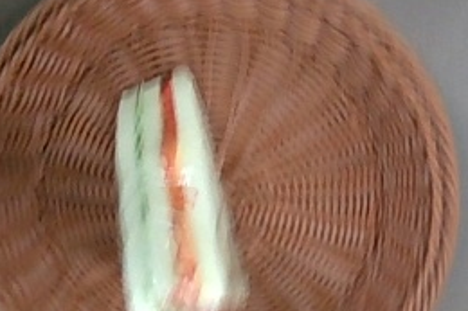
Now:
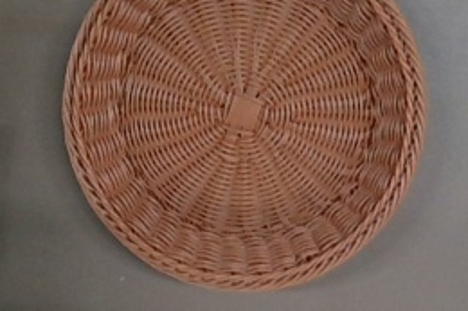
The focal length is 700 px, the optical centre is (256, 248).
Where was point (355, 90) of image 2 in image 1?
[359, 223]
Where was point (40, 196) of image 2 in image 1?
out of view
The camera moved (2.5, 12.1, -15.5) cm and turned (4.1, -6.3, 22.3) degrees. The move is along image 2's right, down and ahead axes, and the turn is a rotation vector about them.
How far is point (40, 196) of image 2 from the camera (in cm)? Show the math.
Match in image 1: out of view, so can't triangulate
Estimated depth ≈ 64.2 cm
